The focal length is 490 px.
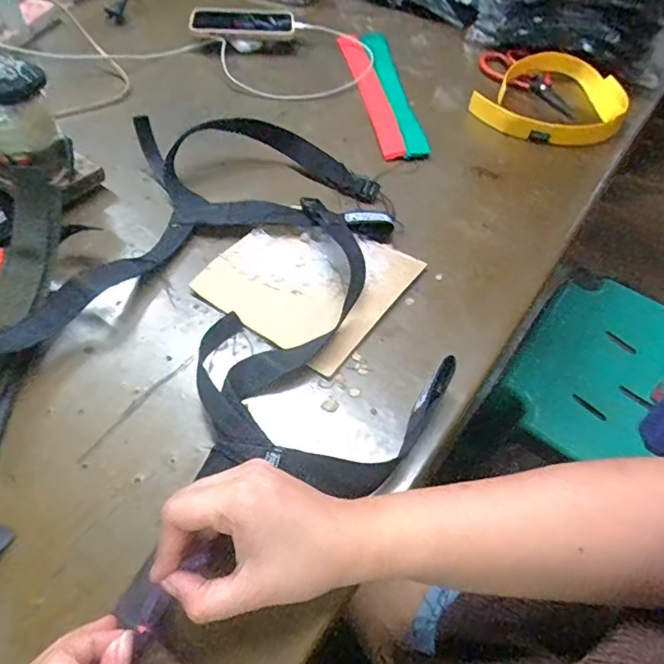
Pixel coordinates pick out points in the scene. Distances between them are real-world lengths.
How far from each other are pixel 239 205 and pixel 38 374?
0.776 feet

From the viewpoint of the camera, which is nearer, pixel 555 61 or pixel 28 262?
pixel 28 262

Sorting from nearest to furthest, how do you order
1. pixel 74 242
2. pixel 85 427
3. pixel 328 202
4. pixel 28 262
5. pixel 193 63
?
1. pixel 85 427
2. pixel 28 262
3. pixel 74 242
4. pixel 328 202
5. pixel 193 63

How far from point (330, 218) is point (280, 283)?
79mm

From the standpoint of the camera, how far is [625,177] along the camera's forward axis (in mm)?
1791

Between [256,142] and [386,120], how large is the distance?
0.168 m

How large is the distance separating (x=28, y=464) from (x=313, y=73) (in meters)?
0.637

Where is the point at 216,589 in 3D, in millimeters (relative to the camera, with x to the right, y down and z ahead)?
(-59, 132, 254)

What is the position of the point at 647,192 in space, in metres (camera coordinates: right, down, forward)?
(1.155, -0.511, 1.809)

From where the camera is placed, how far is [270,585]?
0.254 meters

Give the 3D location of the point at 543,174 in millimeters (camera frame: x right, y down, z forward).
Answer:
(254, -189, 594)

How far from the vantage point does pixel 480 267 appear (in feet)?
1.570

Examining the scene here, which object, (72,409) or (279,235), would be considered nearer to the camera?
(72,409)

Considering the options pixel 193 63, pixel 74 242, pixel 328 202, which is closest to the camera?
pixel 74 242

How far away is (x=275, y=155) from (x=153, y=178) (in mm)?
136

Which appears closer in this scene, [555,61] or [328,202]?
[328,202]

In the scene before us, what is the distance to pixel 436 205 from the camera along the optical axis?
0.533m

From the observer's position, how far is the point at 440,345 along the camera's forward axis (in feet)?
1.360

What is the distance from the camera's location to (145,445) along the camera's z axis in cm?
35.1

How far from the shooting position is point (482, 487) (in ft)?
1.015

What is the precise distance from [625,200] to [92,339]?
195.1 cm

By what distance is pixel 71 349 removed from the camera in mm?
400

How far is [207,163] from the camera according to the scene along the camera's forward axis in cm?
57.9
